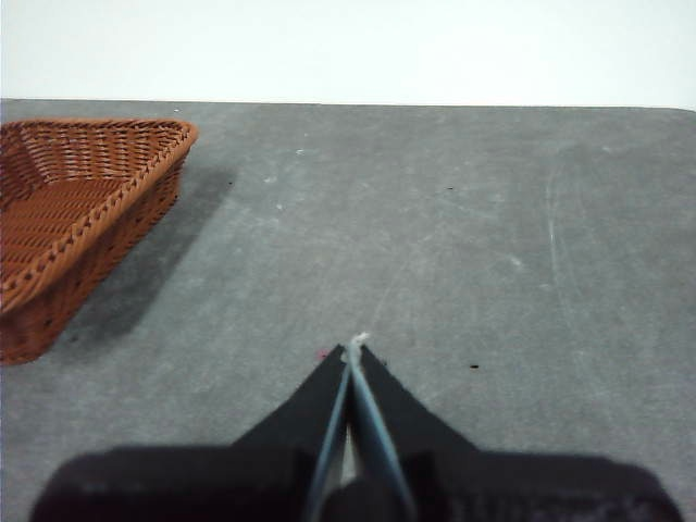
Q1. Please report the distance between the fingertips and the brown wicker basket seen at [88, 184]. Reply in plain English.
A1. The fingertips are 43.3 cm from the brown wicker basket seen at [88, 184].

